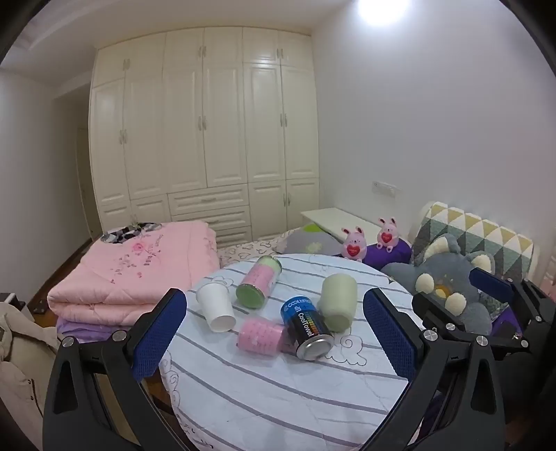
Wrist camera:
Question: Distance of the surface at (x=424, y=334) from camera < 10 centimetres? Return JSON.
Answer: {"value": true}

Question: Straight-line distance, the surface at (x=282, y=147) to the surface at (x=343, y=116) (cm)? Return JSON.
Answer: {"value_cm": 68}

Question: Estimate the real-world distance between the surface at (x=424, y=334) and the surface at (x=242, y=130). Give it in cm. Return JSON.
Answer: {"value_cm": 208}

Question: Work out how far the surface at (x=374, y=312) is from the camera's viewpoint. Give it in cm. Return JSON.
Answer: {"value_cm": 9}

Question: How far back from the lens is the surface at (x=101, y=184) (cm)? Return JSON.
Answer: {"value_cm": 154}

